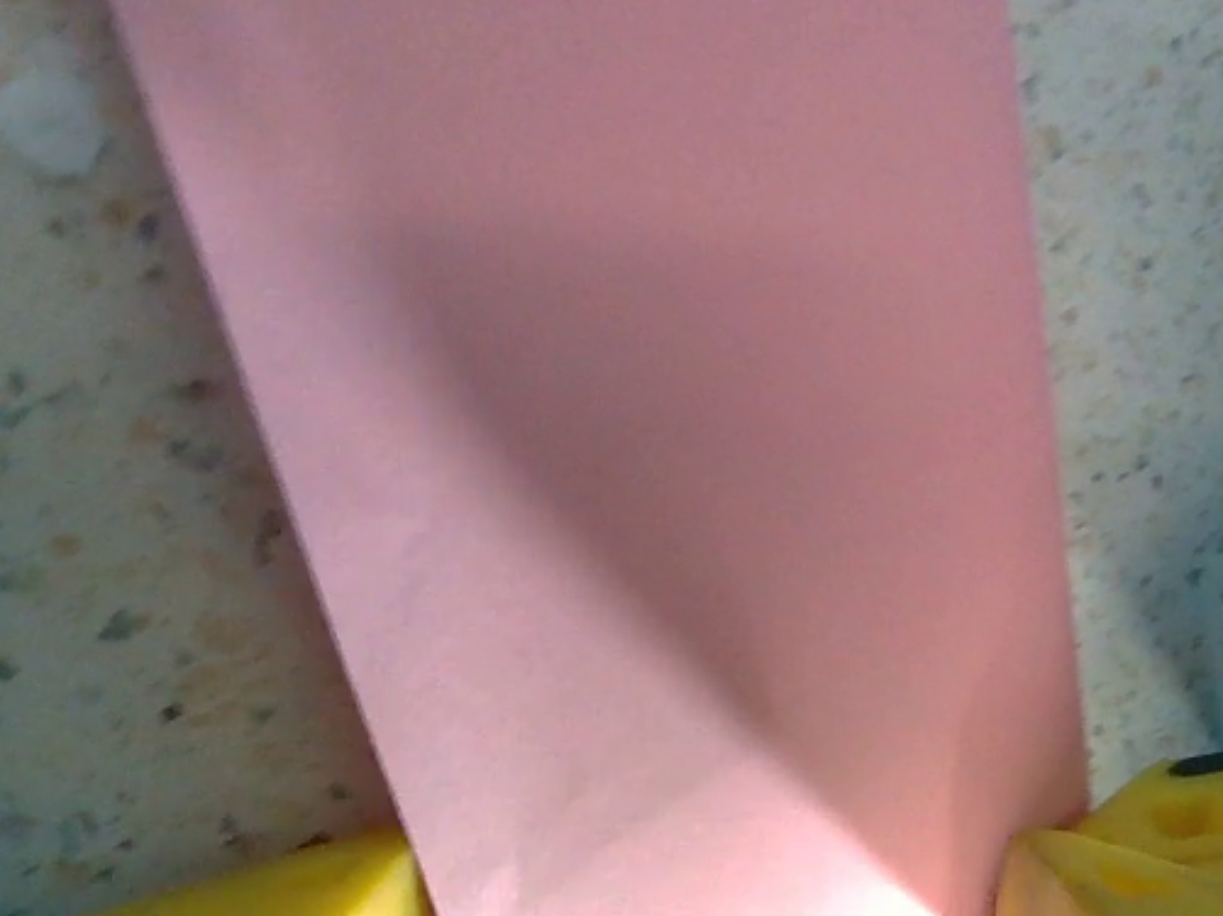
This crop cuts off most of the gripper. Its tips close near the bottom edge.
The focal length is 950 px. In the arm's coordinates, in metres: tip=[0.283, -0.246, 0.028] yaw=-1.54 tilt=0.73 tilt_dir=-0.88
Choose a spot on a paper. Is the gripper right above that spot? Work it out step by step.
Paper: pixel (638, 438)
Where the gripper would land: (654, 839)
Offset right in the image ≈ -0.003 m
Offset up in the image ≈ 0.043 m
Image right, in the arm's axes = (cos(yaw), sin(yaw)) = (cos(-1.54), sin(-1.54)) = (0.031, -1.000)
Image up, in the arm's axes = (-sin(yaw), cos(yaw)) = (1.000, 0.031)
Move = offset right × image right + offset up × image up = -0.003 × (0.031, -1.000) + 0.043 × (1.000, 0.031) = (0.043, 0.004) m
New position = tip + move = (0.283, -0.246) + (0.043, 0.004) = (0.326, -0.242) m
Length of the move = √(0.043² + 0.004²) = 0.043 m
Lined up (within 0.02 m)? 0.043 ≥ 0.02, so no
